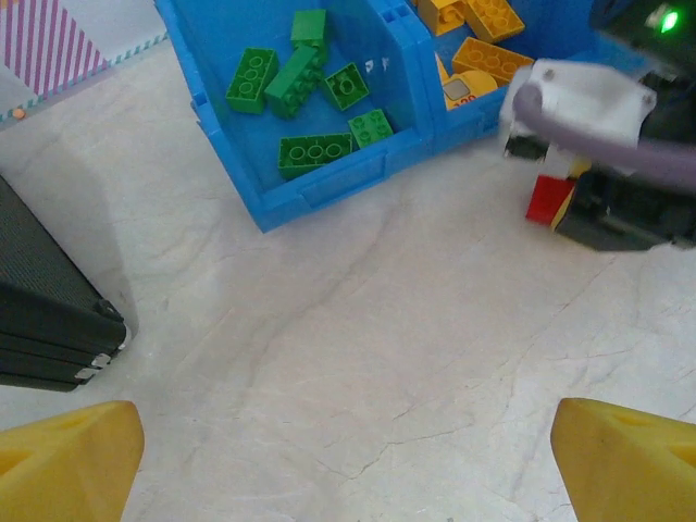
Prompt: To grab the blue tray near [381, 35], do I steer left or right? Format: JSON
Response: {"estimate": "right"}

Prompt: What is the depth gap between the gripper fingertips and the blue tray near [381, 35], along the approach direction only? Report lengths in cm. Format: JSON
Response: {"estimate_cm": 27.8}

